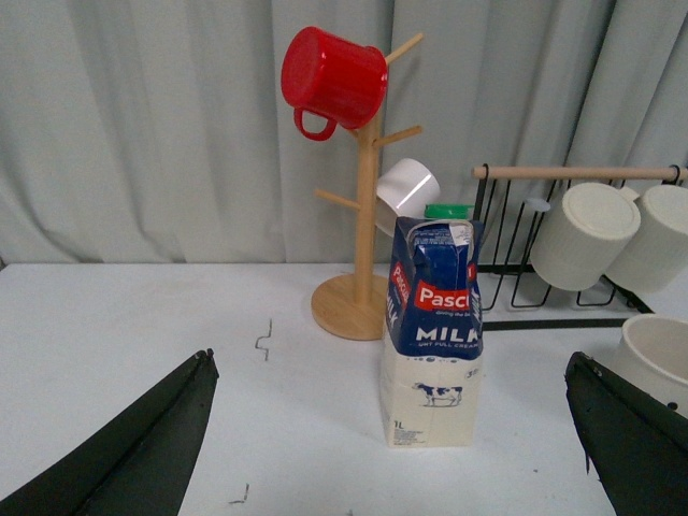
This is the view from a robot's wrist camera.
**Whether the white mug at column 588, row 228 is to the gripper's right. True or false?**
true

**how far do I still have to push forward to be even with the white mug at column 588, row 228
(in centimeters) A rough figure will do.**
~29 cm

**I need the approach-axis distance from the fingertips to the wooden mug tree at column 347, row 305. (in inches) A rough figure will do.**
~14 in

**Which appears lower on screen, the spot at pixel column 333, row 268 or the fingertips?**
the fingertips

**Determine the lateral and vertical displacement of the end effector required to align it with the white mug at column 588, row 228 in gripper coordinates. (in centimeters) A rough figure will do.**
23 cm right, 10 cm down

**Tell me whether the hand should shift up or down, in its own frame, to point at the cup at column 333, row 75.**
up

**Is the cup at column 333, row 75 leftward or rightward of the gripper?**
left

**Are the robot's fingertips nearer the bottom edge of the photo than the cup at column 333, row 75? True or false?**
true

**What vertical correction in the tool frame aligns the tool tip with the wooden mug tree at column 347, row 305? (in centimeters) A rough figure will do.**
23 cm down

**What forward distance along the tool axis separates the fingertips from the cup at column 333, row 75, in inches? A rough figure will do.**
~11 in

